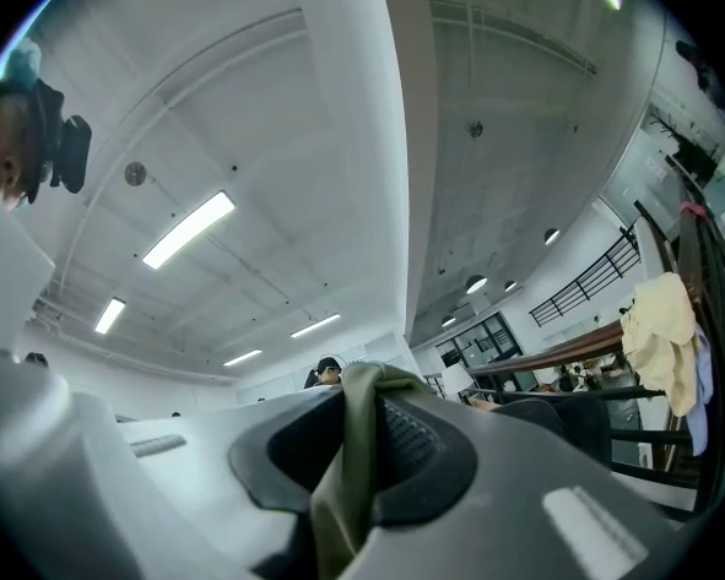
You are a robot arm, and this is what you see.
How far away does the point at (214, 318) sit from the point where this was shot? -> Roughly 356.2 cm.
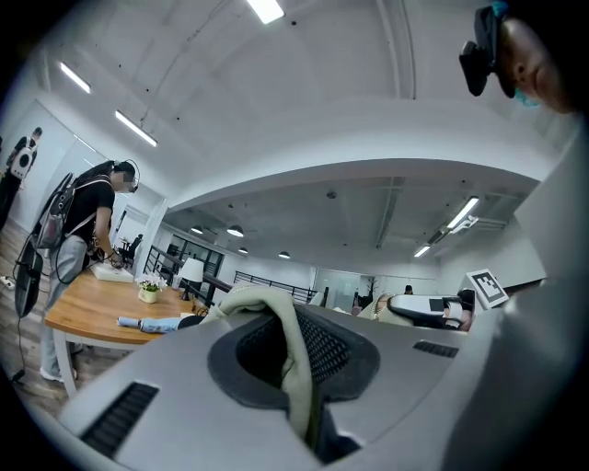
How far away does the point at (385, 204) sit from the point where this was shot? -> Roughly 291.2 cm.
